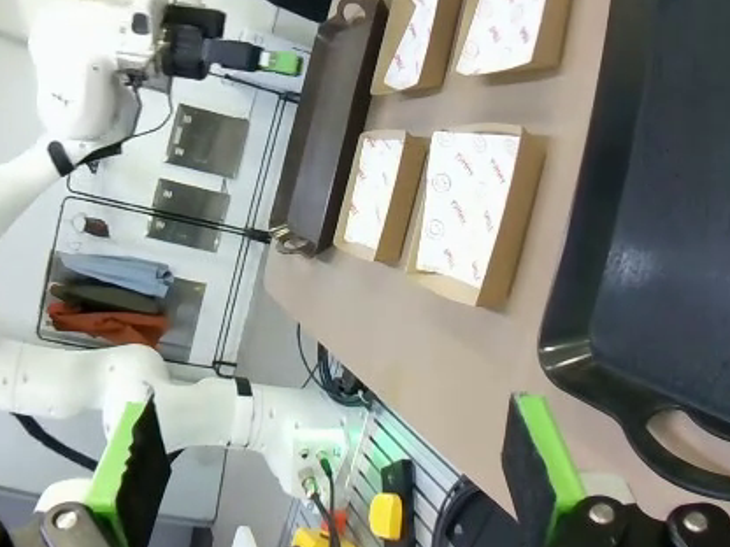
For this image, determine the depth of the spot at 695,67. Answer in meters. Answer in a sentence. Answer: The camera sees the spot at 695,67 at a depth of 0.337 m.
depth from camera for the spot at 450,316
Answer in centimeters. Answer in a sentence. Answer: In camera coordinates, the spot at 450,316 has a depth of 55.8 cm.
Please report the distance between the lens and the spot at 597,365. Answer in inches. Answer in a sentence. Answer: The camera is separated from the spot at 597,365 by 14.9 in.
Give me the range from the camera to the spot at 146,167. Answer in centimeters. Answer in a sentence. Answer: From the lens, the spot at 146,167 is about 404.6 cm away.
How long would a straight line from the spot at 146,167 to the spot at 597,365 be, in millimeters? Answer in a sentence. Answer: The vector from the spot at 146,167 to the spot at 597,365 has a length of 4075 mm.
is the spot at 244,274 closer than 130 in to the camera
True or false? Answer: False.
